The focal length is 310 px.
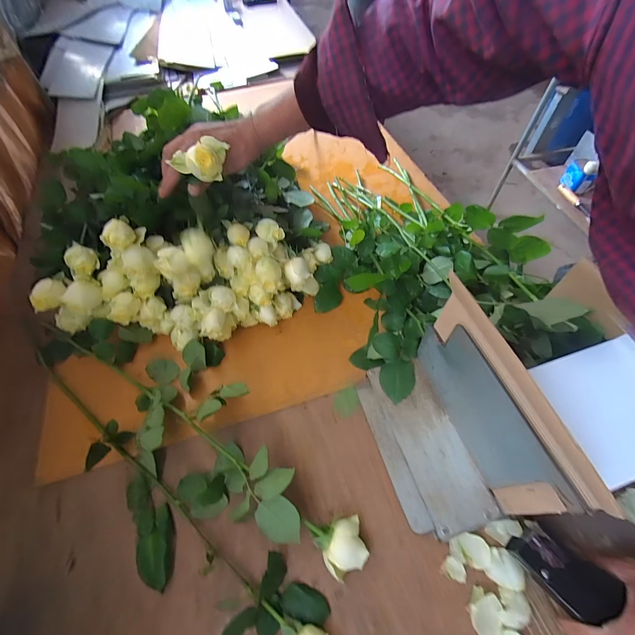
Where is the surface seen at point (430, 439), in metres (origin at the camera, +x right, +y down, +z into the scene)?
(0.149, 0.160, 0.410)

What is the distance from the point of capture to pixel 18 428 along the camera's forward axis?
488 millimetres

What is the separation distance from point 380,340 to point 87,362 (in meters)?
0.467

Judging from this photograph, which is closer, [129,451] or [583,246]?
[129,451]

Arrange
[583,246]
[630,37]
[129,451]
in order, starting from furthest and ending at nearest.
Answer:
1. [583,246]
2. [129,451]
3. [630,37]

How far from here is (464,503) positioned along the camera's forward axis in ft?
1.214

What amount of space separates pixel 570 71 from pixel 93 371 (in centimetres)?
65.9

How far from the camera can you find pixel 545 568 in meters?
0.313

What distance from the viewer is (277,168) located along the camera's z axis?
0.694 metres

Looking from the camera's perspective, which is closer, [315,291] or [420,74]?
[420,74]

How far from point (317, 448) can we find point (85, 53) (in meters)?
1.373

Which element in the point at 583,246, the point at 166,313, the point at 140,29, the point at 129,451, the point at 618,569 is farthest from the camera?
the point at 583,246

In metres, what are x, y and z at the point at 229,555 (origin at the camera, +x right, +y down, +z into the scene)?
(-0.103, 0.280, 0.369)

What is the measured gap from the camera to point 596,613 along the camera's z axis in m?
0.300

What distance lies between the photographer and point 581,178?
1.234 meters

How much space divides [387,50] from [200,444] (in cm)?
52.1

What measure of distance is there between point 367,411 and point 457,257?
0.262 metres

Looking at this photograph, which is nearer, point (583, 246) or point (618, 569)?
point (618, 569)

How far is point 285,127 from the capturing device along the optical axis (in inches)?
15.97

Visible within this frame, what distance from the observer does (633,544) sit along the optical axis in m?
0.363

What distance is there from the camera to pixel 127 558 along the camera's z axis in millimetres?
376

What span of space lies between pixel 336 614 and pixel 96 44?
61.39 inches

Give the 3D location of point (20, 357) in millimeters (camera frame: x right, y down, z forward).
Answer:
(-512, 69, 545)
